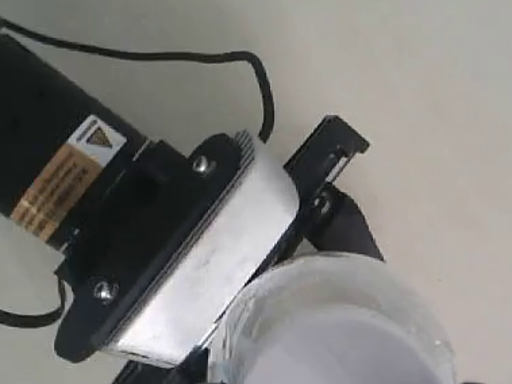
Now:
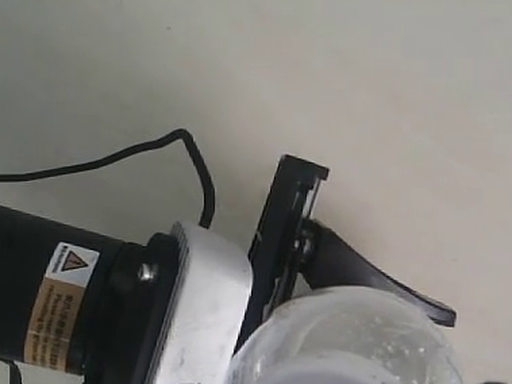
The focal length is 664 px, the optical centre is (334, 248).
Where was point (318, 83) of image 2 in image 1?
[372, 66]
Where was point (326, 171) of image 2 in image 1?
[366, 144]
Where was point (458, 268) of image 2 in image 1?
[439, 288]
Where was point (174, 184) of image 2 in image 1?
[197, 107]
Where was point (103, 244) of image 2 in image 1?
[131, 133]
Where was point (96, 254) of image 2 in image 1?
[123, 140]
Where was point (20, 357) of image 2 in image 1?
[8, 211]
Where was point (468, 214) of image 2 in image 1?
[466, 242]
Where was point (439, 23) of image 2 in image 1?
[505, 57]
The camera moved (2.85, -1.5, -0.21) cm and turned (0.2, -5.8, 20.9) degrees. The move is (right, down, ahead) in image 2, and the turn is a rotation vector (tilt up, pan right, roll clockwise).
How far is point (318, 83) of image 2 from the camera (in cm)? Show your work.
Match in image 1: (372, 66)
Lens distortion: small
With the camera's turn undone = (372, 66) rotated by (-0.2, 5.8, -20.9) degrees = (371, 54)
Parallax in x = 371 − 318 = 53 px
Pixels from centre = 371 − 334 = 37 px
Depth = (focal length × move right − pixels from centre × move ahead) / parallax = (664 × 2.85 − 37 × (-0.21)) / 53 = (1892.4 − (-7.77)) / 53 = 1900.17 / 53 = 35.9 cm
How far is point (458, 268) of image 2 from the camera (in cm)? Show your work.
Match in image 1: (439, 288)
Lens distortion: small
With the camera's turn undone = (439, 288) rotated by (-0.2, 5.8, -20.9) degrees = (516, 238)
Parallax in x = 516 − 458 = 58 px
Pixels from centre = 516 − 334 = 182 px
Depth = (focal length × move right − pixels from centre × move ahead) / parallax = (664 × 2.85 − 182 × (-0.21)) / 58 = (1892.4 − (-38.22)) / 58 = 1930.62 / 58 = 33.3 cm
